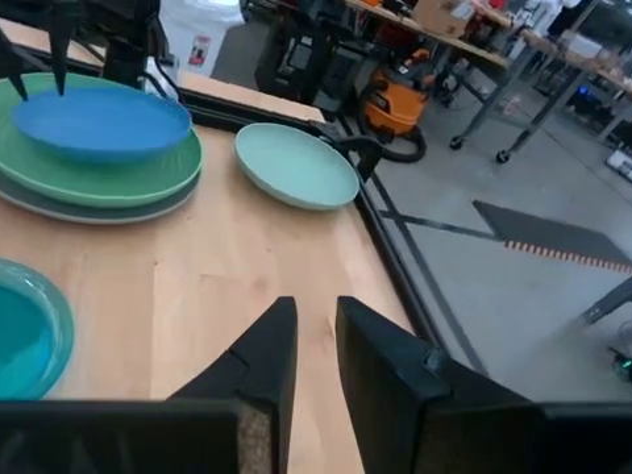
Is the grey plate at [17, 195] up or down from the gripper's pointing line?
In the end effector's frame, the vertical direction toward the grey plate at [17, 195] is down.
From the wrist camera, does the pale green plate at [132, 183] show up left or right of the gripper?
Left, as far as I can tell.
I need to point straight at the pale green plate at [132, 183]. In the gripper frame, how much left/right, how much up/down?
It's 16.9cm to the left and 5.3cm down in the gripper's frame.
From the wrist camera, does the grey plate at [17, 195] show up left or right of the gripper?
Left, as far as I can tell.
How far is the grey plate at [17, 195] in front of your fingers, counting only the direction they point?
29.1cm.
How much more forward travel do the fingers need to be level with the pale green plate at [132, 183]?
37.1cm ahead.
